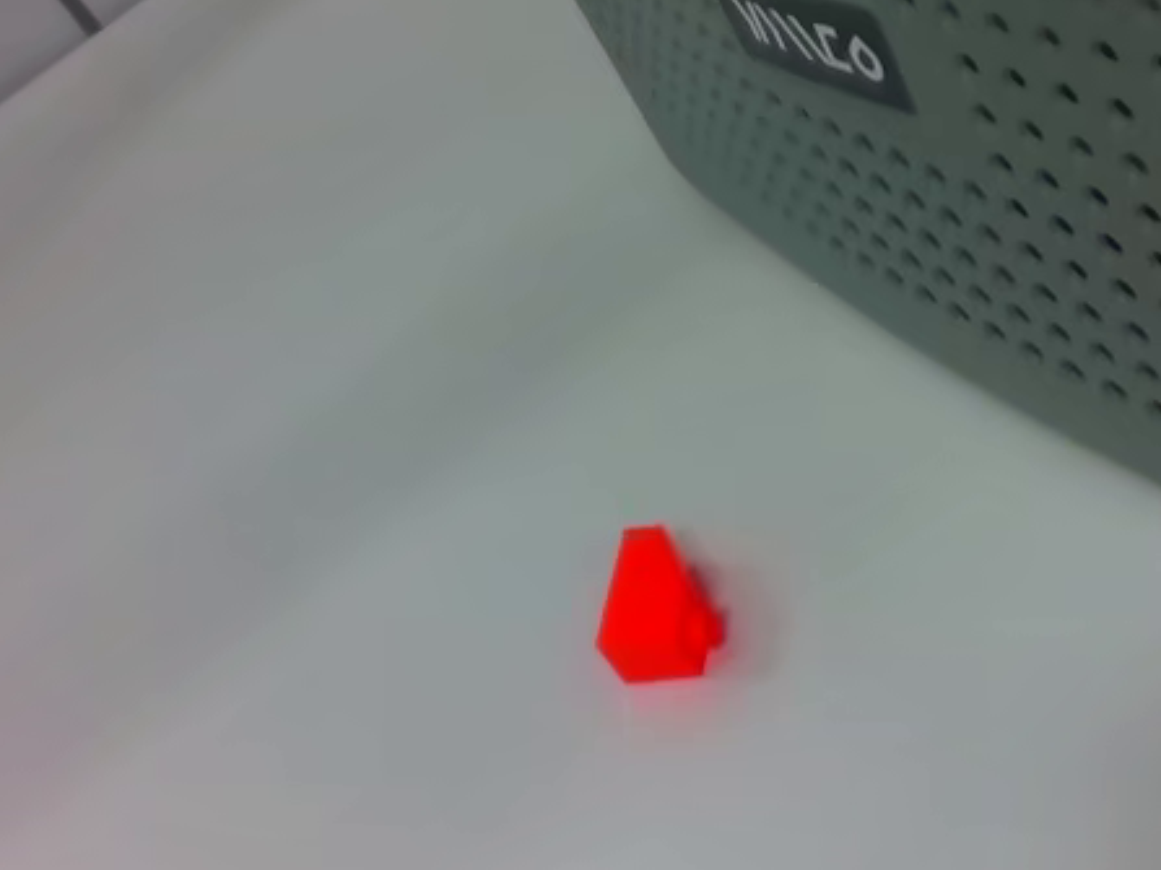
the small red block - width - 0.9 inches
the small red block real-world length - 1.3 inches
the small red block depth (from camera) - 12.7 inches
